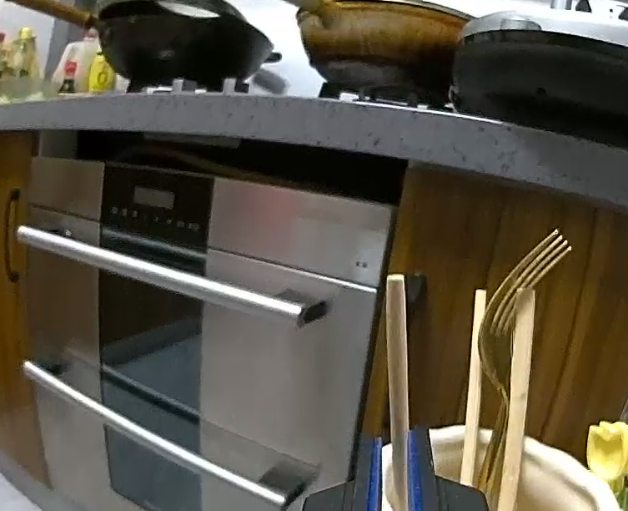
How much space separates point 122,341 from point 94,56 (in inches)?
39.67

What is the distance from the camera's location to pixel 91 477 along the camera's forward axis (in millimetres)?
726

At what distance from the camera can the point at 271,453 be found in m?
0.54

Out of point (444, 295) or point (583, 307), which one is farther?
point (444, 295)

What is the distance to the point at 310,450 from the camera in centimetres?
51.0

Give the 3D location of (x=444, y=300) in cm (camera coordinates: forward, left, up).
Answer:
(42.7, -11.1, -3.7)

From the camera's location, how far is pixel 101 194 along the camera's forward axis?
0.62 metres

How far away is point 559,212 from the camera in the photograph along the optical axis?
0.37 meters

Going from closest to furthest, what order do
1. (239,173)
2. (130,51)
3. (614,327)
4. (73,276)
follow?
(614,327) → (239,173) → (73,276) → (130,51)

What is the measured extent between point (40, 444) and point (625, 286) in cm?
92.4

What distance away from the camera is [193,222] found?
0.55 m

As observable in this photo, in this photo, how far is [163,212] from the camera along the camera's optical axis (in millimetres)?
566

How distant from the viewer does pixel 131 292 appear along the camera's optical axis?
0.61 m

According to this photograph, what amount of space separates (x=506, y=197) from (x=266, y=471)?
1.262 feet

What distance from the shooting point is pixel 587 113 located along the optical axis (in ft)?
1.08

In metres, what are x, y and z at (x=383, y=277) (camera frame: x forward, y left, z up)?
(0.452, -0.061, -0.019)

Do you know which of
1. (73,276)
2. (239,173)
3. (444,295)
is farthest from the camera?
(73,276)

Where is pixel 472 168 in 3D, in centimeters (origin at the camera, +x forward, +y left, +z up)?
(37.8, -11.9, 6.9)

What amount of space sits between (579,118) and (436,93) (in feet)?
1.15

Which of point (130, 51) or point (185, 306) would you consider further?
point (130, 51)

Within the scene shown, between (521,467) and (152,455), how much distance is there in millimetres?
591

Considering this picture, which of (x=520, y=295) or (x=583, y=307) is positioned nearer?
(x=520, y=295)

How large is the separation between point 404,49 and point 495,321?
0.53 m
